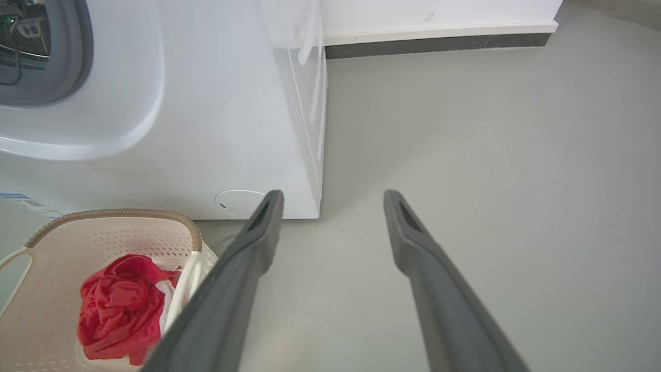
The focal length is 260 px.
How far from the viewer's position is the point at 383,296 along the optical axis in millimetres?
415

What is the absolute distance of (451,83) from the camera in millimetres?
693

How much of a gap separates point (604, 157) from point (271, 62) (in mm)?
704

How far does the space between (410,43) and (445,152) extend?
16.11 inches

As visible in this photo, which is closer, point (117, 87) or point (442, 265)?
point (442, 265)

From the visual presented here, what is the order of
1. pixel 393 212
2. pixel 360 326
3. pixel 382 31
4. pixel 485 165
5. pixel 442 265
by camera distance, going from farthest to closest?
1. pixel 382 31
2. pixel 485 165
3. pixel 360 326
4. pixel 393 212
5. pixel 442 265

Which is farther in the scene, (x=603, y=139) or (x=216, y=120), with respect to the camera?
(x=603, y=139)

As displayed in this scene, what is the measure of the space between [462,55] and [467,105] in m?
0.230

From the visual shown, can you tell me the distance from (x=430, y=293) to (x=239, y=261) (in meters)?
0.055

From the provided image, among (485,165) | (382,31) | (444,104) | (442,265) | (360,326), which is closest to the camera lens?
(442,265)

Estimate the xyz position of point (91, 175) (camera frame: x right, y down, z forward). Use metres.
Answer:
(-0.356, -0.009, 0.370)

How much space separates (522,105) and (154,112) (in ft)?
2.520

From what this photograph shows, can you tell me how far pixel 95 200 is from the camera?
0.440 metres

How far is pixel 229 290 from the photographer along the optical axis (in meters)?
0.066

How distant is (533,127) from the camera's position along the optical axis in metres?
0.577

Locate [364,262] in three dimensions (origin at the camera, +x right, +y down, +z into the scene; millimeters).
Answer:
(65, 142, 449)

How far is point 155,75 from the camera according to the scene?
239 millimetres

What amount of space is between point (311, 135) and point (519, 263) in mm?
408

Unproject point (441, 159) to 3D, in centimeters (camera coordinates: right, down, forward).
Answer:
(24.7, -4.8, 55.6)

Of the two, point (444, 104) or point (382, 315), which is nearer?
point (382, 315)

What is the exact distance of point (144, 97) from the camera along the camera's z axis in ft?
0.882

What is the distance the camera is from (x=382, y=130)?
623mm

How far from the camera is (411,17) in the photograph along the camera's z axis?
713 millimetres
